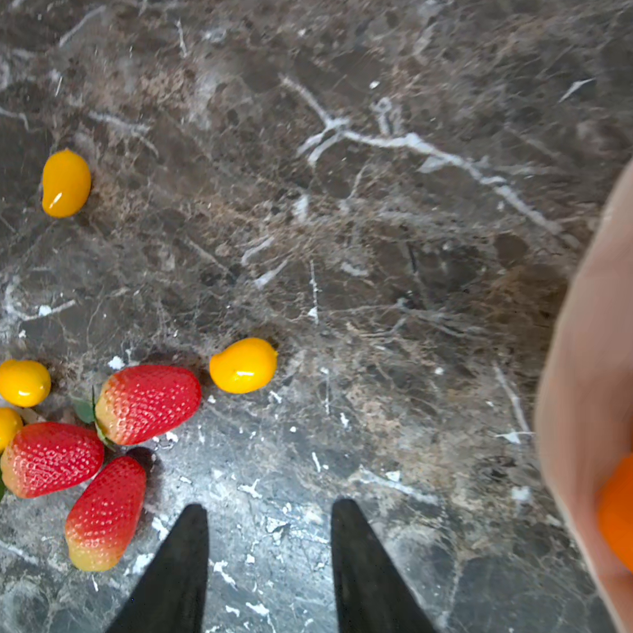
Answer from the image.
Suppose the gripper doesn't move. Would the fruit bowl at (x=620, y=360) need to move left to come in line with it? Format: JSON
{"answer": true}
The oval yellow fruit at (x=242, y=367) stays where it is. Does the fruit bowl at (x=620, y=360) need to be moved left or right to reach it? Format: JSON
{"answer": "left"}
